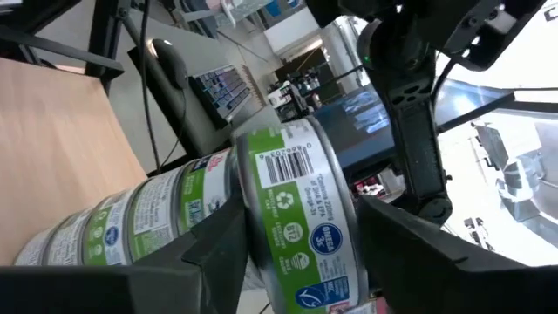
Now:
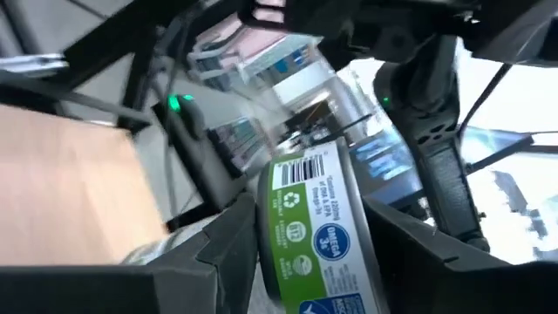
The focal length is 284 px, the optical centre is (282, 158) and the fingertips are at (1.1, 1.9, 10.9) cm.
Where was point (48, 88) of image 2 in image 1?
[6, 32]
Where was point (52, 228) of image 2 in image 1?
[22, 179]
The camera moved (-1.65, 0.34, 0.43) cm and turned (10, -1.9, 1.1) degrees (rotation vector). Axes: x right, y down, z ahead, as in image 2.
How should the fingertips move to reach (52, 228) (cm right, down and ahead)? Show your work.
Match in image 1: (22, 179)
Lens distortion: small, but the point shifts too little to triangulate reliably
Estimated depth ~ 19.7 cm
Right of the camera ~ -16.2 cm
Down from the camera ~ 4.9 cm
From the fingertips = (right, down, depth) - fingertips = (-16.2, 4.9, 19.7) - (1.1, 1.9, 10.9) = (-17.3, 3.0, 8.8) cm
Would closing now pinch that exact spot? no
